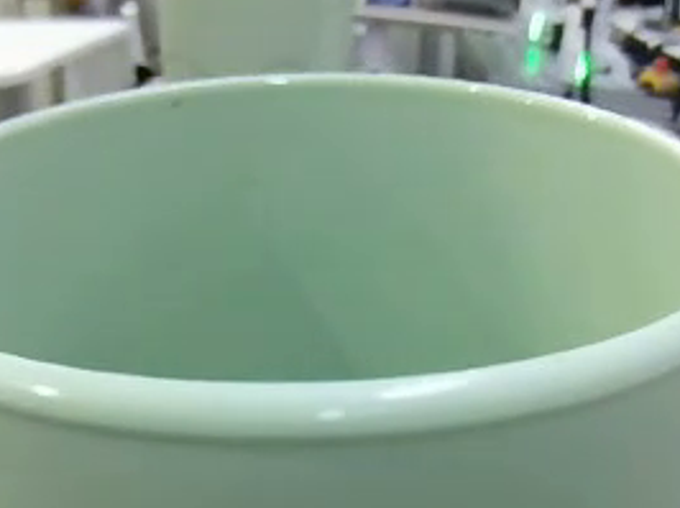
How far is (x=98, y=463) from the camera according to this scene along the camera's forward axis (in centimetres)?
5.2

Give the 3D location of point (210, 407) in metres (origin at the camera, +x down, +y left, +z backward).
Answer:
(0.008, 0.007, -0.051)

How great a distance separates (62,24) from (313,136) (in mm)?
1527

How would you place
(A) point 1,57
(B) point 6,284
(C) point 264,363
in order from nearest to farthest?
(B) point 6,284, (C) point 264,363, (A) point 1,57

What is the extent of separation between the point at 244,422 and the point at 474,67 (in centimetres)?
255.0

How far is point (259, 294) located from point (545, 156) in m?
0.04

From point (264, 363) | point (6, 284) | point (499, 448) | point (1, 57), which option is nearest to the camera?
point (499, 448)

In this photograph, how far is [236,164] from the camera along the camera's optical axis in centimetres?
11.6

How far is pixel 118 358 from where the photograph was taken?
113 mm

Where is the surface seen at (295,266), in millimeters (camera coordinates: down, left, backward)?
(2, 6, -122)

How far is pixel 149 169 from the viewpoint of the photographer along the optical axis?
111 mm

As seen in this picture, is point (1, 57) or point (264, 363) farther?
point (1, 57)

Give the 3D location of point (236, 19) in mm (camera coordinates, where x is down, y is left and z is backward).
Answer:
(-119, 50, -457)

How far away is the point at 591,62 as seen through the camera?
2194 millimetres

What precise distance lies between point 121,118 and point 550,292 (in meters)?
0.05

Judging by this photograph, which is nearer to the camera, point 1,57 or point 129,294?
point 129,294

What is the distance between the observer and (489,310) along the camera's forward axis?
117 mm

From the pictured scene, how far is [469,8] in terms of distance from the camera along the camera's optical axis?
225.9 centimetres

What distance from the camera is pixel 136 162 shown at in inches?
4.31

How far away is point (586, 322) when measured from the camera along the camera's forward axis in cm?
10.6

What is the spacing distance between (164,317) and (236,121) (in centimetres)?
2.6
